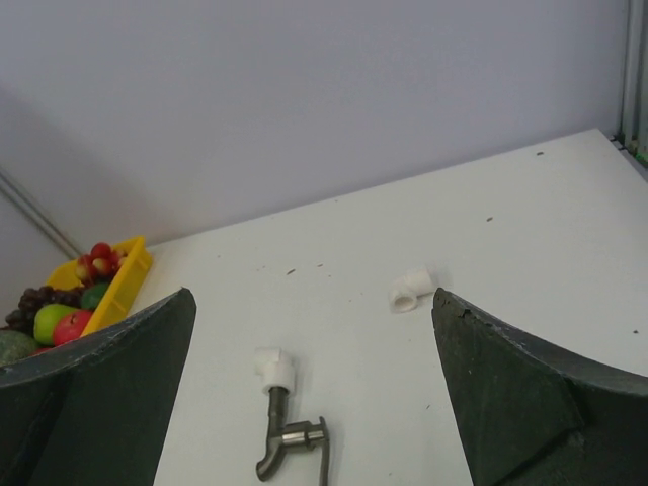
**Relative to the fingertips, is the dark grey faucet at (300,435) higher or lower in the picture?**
Lower

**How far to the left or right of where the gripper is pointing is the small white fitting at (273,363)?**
Left 5.7 cm

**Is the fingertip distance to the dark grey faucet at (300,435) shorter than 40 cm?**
Yes

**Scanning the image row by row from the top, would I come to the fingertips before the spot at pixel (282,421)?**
Yes

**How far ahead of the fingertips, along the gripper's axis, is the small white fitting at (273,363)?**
Around 12.3 cm

